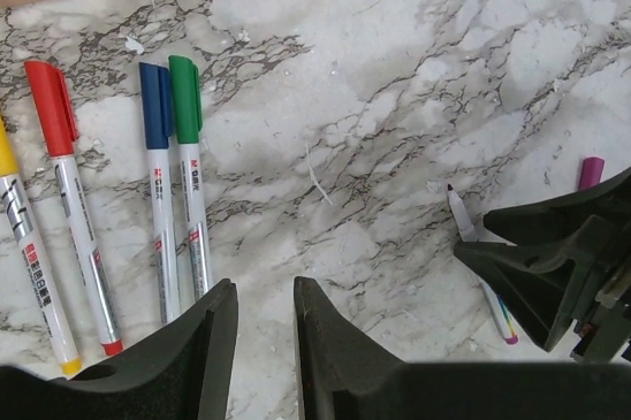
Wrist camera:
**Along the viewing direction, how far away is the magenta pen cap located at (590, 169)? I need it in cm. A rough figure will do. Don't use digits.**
thirty-three centimetres

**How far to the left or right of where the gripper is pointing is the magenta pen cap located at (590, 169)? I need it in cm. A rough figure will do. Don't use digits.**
twenty-three centimetres right

